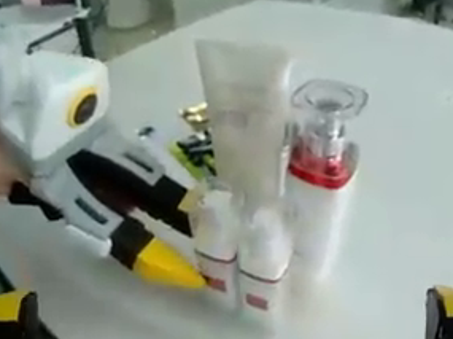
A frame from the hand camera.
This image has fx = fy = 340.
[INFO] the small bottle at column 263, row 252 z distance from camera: 175 millimetres
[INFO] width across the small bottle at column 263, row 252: 28 millimetres
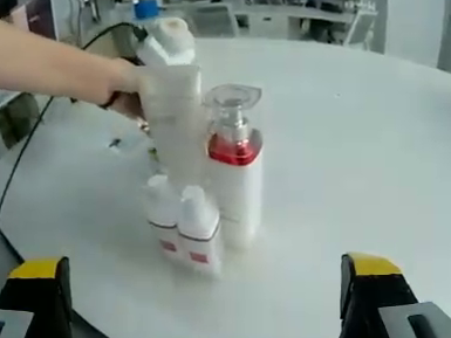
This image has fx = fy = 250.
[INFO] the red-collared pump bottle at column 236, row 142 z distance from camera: 182 millimetres
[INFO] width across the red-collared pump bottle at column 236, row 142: 43 millimetres
